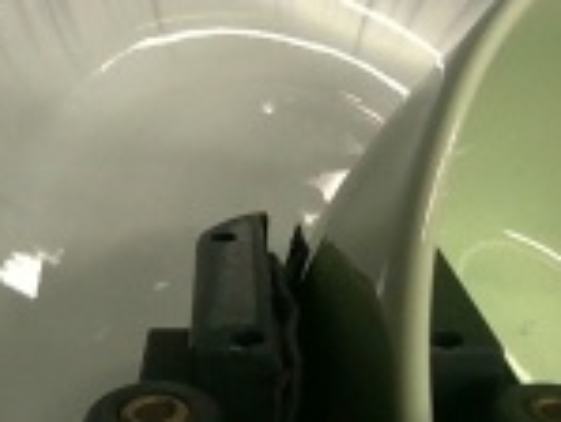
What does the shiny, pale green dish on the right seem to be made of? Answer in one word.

Ceramic

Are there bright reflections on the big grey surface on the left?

Yes, there are bright white reflections on the grey surface.

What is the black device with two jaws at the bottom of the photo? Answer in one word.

Gripper

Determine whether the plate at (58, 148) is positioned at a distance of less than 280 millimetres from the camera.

yep

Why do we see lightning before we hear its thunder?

Light travels much faster than sound, so the flash reaches us first.

